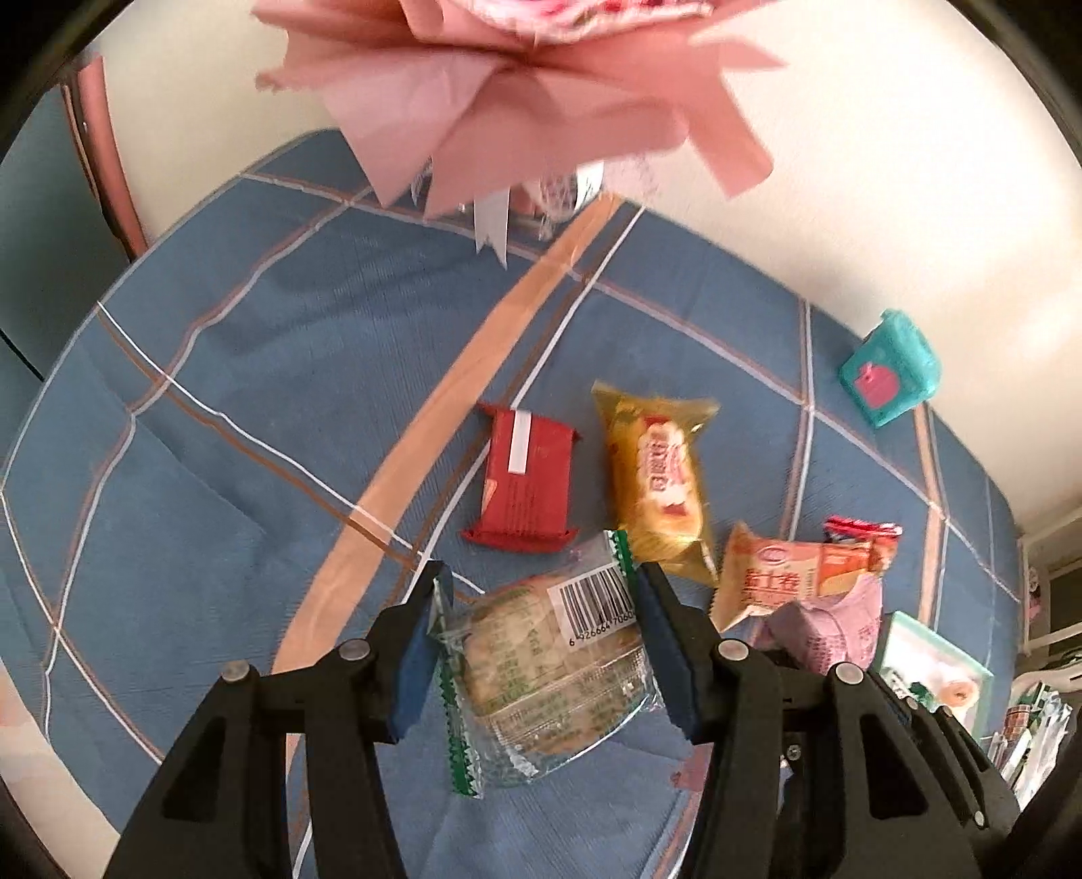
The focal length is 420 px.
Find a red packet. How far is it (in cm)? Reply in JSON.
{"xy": [528, 487], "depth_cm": 19.2}
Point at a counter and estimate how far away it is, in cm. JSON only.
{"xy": [237, 420], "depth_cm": 19.7}
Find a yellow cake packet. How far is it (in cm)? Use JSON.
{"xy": [662, 481], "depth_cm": 18.6}
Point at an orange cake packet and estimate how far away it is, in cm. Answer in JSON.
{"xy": [797, 575], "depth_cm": 18.2}
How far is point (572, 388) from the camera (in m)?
0.242
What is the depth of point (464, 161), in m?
0.175
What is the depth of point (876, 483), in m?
0.267
